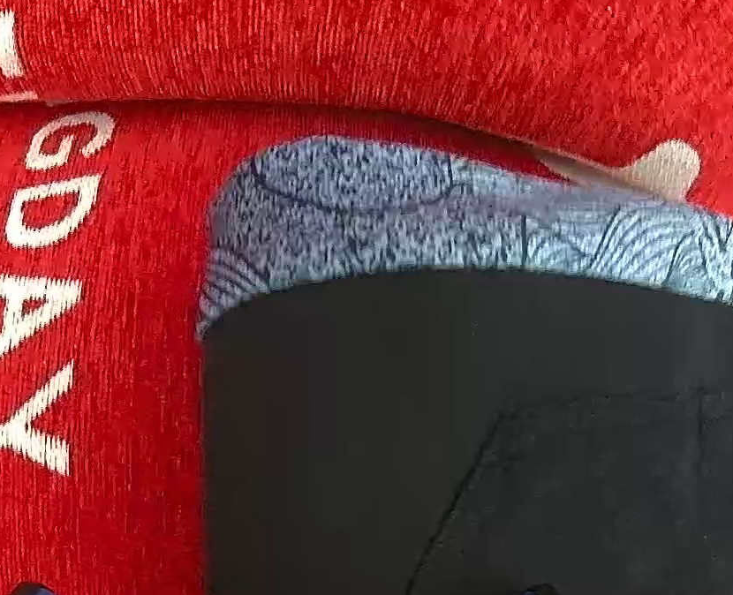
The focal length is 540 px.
<question>Distance of point (11, 194) from camera < 300 millimetres?
1: Yes 2: No</question>
<answer>1</answer>
<question>Which of point (202, 114) and point (407, 469) is at the front, depth-wise?
1: point (202, 114) 2: point (407, 469)</question>
<answer>2</answer>
<question>Depth estimate for point (117, 159), please.
1: 244 millimetres 2: 150 millimetres</question>
<answer>1</answer>
<question>Point (84, 346) — depth?
1: 211 millimetres 2: 417 millimetres</question>
<answer>1</answer>
